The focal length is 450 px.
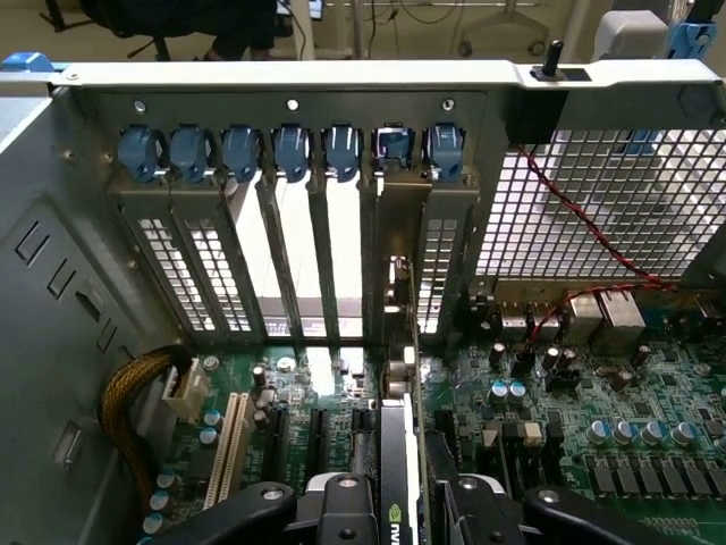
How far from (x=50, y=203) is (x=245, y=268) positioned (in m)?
0.083

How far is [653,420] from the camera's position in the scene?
217mm

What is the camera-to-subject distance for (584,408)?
9.03 inches

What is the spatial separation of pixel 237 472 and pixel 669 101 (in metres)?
0.232

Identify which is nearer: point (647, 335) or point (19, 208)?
point (19, 208)

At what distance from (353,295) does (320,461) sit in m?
0.108

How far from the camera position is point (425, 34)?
257.5 centimetres

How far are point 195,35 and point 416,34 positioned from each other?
1.226m

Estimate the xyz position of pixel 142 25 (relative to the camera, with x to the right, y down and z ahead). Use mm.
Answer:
(-899, -1031, 1804)

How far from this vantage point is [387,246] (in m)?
0.197

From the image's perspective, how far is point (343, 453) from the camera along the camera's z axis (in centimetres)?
21.6

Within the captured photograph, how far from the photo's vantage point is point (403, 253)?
201 millimetres

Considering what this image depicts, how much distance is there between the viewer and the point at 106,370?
0.184 metres

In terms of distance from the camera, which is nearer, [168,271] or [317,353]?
[168,271]

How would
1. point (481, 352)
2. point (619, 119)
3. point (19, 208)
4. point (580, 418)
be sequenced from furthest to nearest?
1. point (481, 352)
2. point (580, 418)
3. point (619, 119)
4. point (19, 208)

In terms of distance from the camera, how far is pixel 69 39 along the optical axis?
275.5 cm

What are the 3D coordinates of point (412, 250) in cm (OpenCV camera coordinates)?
(2.2, -1.2, 19.9)
